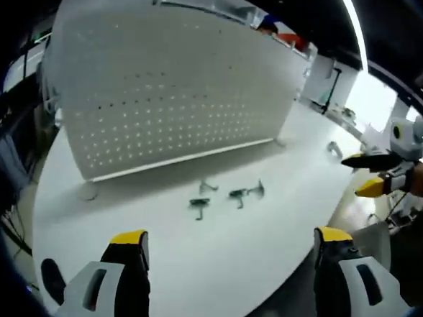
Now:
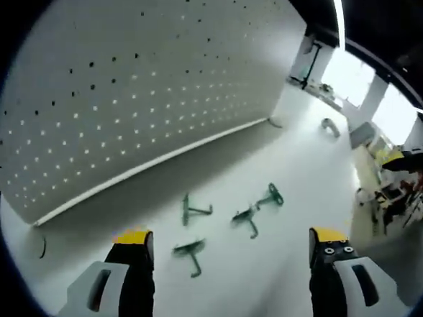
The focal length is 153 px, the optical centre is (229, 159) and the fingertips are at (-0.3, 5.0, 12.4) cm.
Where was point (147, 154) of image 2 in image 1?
[177, 152]
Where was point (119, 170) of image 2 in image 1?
[156, 160]
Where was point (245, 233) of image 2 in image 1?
[235, 205]
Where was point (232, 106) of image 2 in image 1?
[243, 124]
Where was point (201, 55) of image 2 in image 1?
[223, 79]
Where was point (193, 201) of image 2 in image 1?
[206, 182]
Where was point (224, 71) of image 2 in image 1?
[239, 93]
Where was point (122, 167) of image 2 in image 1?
[159, 158]
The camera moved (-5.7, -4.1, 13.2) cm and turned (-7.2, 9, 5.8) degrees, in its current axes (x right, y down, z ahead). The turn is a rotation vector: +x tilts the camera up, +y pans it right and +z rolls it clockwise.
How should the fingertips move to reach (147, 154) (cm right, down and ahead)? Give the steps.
In image 1: (177, 152)
Lens distortion: noticeable, but triangulation still works here
Corrected for the turn = (177, 152) rotated by (7.2, -9, -5.8) degrees = (146, 138)
Parallax in y = 138 - 154 = -16 px
Pixels from centre = 138 - 159 = -21 px
Depth = (focal length * move down - pixels from centre * move ahead) / parallax = (153 * (-4.1) - (-21) * 13.2) / (-16) = (-627.3 - (-277.2)) / (-16) = -350.1 / (-16) = 21.9 cm
Right of the camera: about -13.0 cm
Down from the camera: about -0.9 cm
Offset = (right, down, depth) - fingertips = (-13.0, -0.9, 21.9) - (-0.3, 5.0, 12.4) = (-12.7, -5.9, 9.5) cm
Between the fingers? no
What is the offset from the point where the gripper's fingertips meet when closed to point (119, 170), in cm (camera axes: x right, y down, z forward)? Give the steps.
In image 1: (156, 160)
Lens distortion: too large to triangulate
Depth: about 19.2 cm
Right of the camera: about -17.1 cm
Down from the camera: about 1.7 cm
Offset = (right, down, depth) - fingertips = (-17.1, 1.7, 19.2) - (-0.3, 5.0, 12.4) = (-16.8, -3.3, 6.8) cm
Between the fingers? no
